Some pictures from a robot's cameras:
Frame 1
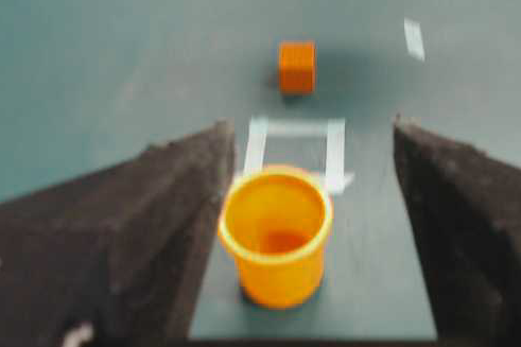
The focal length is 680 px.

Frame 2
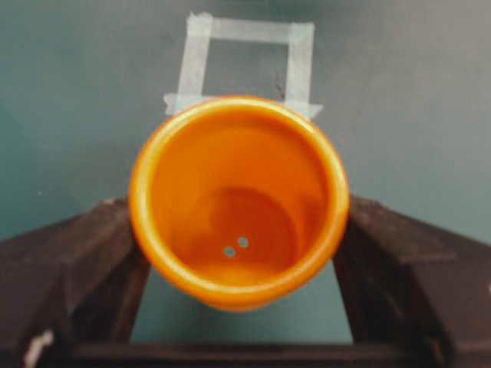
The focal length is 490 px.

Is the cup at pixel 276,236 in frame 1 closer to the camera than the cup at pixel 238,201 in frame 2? No.
